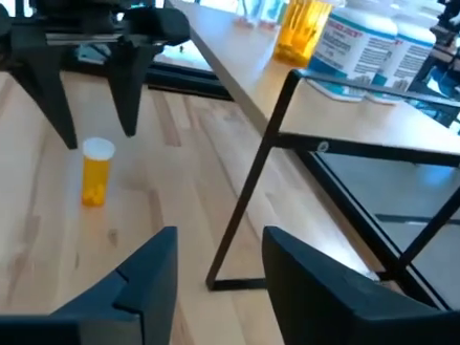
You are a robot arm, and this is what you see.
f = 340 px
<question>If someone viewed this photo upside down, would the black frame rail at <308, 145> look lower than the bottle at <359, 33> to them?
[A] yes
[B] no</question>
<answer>B</answer>
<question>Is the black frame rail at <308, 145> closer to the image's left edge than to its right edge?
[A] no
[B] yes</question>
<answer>A</answer>
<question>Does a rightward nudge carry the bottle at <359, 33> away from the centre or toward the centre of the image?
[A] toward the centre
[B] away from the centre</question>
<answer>B</answer>
